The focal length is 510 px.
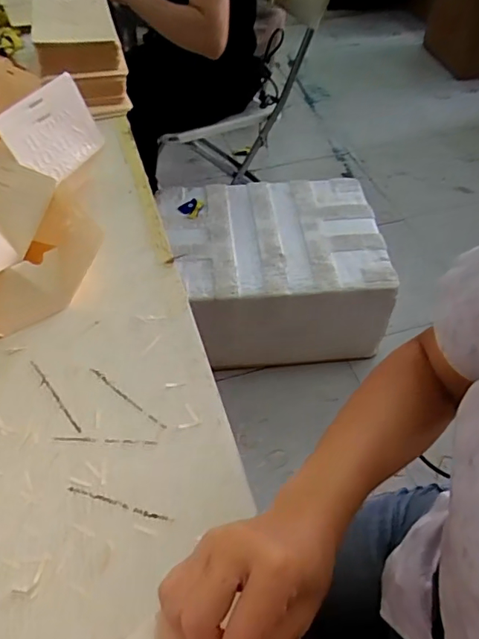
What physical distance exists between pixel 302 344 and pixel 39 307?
2.863 ft

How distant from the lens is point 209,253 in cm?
124.4

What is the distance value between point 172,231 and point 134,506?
966mm

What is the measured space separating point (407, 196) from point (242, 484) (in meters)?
1.667

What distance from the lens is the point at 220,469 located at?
43.5 cm

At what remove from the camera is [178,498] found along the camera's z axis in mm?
419

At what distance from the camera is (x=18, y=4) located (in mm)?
1101

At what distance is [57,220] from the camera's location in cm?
57.1

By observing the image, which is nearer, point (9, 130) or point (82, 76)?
point (9, 130)

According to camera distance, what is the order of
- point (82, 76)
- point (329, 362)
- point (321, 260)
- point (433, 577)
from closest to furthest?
1. point (433, 577)
2. point (82, 76)
3. point (321, 260)
4. point (329, 362)

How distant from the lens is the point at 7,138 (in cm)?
54.6

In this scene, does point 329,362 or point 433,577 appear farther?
point 329,362

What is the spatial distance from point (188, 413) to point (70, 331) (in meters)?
0.162

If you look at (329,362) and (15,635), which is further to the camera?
(329,362)

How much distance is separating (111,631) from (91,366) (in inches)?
9.23

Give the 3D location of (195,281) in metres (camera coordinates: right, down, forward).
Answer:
(-0.102, -0.087, 1.182)

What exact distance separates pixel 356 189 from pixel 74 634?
1.299 metres

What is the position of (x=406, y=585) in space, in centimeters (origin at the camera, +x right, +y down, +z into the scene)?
(14.6, 23.3, 44.8)

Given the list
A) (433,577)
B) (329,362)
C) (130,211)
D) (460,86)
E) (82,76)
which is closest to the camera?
(433,577)

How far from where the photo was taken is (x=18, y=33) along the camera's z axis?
0.995 m

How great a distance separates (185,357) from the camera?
512 millimetres

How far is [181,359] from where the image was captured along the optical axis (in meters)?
0.511

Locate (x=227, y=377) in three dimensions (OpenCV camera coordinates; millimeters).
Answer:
(-30, 151, 1339)
